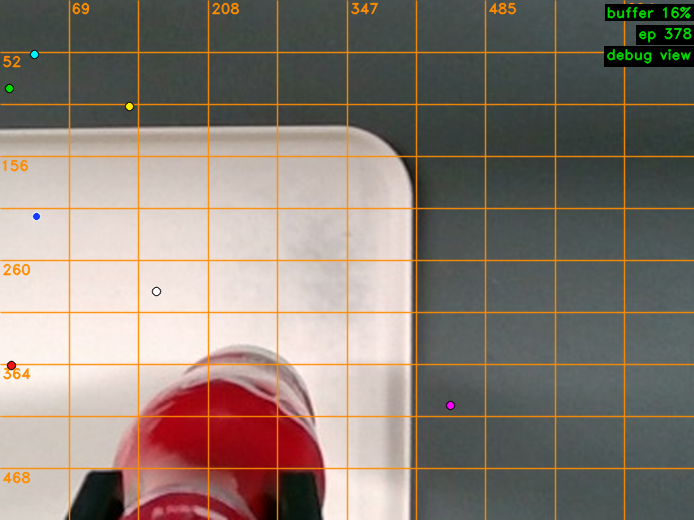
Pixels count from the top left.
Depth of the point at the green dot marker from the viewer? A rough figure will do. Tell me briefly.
Roughly 376 millimetres.
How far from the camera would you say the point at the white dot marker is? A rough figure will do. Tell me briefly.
376 millimetres or so.
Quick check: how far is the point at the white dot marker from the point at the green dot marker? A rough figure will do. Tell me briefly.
Roughly 126 millimetres.
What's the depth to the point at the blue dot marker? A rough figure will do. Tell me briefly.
I'd estimate 375 millimetres.
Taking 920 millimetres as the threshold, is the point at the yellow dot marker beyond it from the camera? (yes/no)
no
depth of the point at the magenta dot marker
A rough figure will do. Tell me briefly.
I'd say 378 millimetres.
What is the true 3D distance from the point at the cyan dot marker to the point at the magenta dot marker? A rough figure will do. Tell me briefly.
~262 millimetres
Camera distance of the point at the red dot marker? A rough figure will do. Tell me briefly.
373 millimetres.
